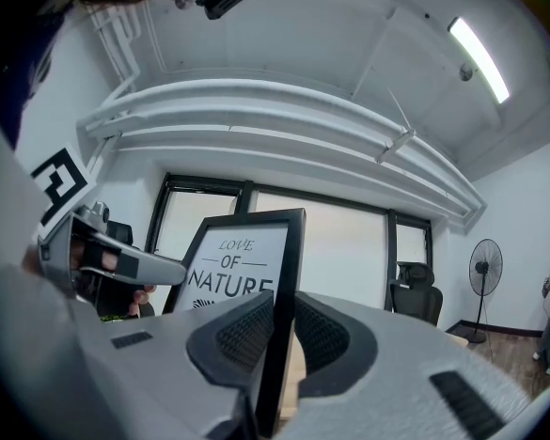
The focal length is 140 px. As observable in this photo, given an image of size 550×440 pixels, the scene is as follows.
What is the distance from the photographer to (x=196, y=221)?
4.264 ft

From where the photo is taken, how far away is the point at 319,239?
4.431 ft

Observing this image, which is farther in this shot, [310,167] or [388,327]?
[310,167]

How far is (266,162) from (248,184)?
0.310 m

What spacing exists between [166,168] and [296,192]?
1.378 m

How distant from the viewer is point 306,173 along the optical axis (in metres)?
1.123

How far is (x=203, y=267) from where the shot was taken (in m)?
0.148

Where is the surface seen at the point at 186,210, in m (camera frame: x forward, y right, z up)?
(1.317, -0.894, 0.102)

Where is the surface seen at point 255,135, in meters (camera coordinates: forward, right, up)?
(1.050, -0.166, 0.680)

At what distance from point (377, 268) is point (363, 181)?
0.968 m

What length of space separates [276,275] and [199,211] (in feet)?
4.651

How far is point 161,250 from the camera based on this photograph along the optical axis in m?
1.219

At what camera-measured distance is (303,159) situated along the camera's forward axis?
1.154 meters

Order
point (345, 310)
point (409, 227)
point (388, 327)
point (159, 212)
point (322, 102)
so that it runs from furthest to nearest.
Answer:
point (409, 227) > point (159, 212) > point (322, 102) > point (345, 310) > point (388, 327)

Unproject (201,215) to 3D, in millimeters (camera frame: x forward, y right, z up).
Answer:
(1312, -718, 43)

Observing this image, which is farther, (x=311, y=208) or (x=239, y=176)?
(x=311, y=208)

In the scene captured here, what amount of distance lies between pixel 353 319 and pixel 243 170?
124.8 cm

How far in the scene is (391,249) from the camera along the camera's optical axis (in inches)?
50.74

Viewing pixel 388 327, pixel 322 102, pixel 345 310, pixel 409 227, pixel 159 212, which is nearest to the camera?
pixel 388 327

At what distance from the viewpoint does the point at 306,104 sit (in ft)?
2.279

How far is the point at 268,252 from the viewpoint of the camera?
13.4 centimetres

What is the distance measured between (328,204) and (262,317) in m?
1.503

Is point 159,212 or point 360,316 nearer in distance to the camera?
point 360,316
